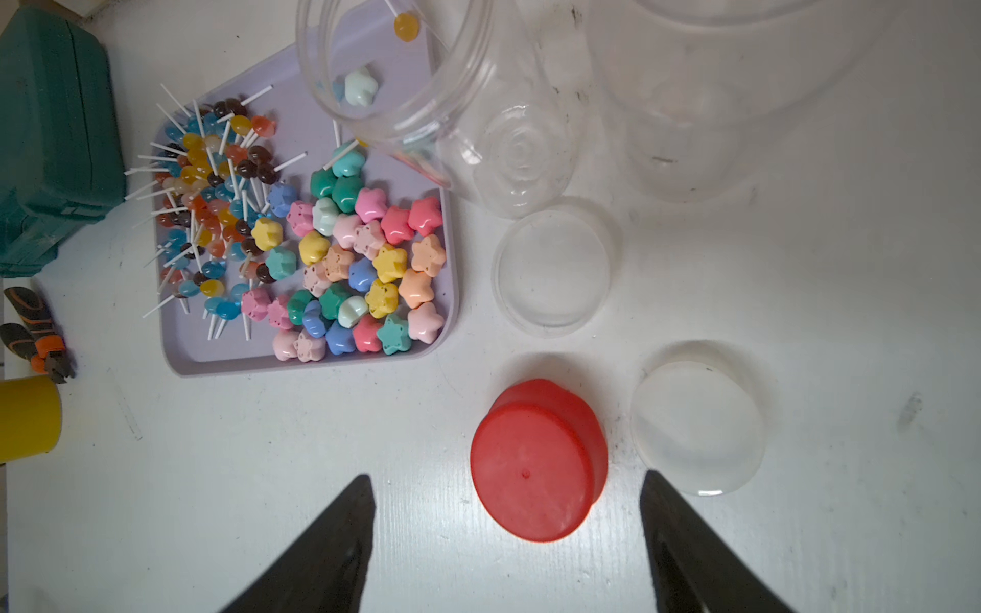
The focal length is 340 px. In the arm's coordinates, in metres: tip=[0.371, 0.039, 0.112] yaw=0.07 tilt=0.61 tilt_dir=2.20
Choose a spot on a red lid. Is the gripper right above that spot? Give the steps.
Red lid: at (539, 479)
Spot straight below the gripper: (553, 420)
Gap right in the picture ≈ -0.007 m
Gap up in the picture ≈ -0.028 m
Picture right, in the arm's axes = (cos(yaw), sin(yaw)) = (cos(0.07), sin(0.07)) = (0.998, 0.070)
Picture up, in the arm's axes = (-sin(yaw), cos(yaw)) = (-0.070, 0.998)
Move = gap right × picture right + gap up × picture up = -0.007 × (0.998, 0.070) + (-0.028) × (-0.070, 0.998) = (-0.005, -0.028) m
Target = tip + move = (0.371, 0.039) + (-0.005, -0.028) = (0.366, 0.011) m
Length of the move = √((-0.005)² + (-0.028)²) = 0.028 m
Lined up (within 0.02 m)? 0.028 ≥ 0.02, so no
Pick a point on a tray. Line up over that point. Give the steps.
Tray: at (195, 356)
Spot straight below the gripper: (553, 420)
Gap right in the picture ≈ -0.334 m
Gap up in the picture ≈ 0.010 m
Picture right, in the arm's axes = (cos(yaw), sin(yaw)) = (cos(0.07), sin(0.07)) = (0.998, 0.070)
Picture up, in the arm's axes = (-sin(yaw), cos(yaw)) = (-0.070, 0.998)
Move = gap right × picture right + gap up × picture up = -0.334 × (0.998, 0.070) + 0.010 × (-0.070, 0.998) = (-0.334, -0.013) m
Target = tip + move = (0.371, 0.039) + (-0.334, -0.013) = (0.037, 0.026) m
Length of the move = √((-0.334)² + (-0.013)²) = 0.334 m
Lined up before moving (within 0.02 m)? 0.334 ≥ 0.02, so no
